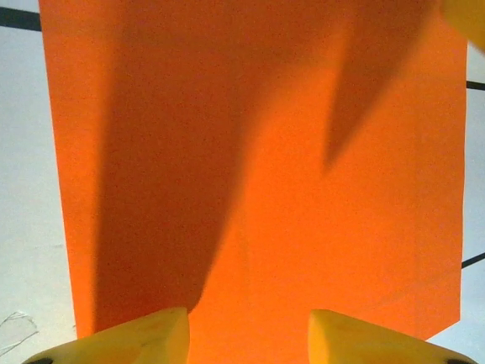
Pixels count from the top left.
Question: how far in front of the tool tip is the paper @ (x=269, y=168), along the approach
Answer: approx. 3.5 centimeters

